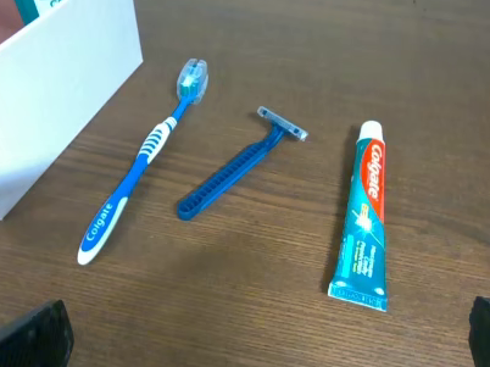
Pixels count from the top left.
If the toothpaste tube gets towed away from the middle of the image, which side goes first, right or left?
A) right B) left
Answer:
A
If the image were mistakenly rotated a full 360 degrees, which side of centre would the toothpaste tube land on, left or right?
A) left B) right
Answer:
B
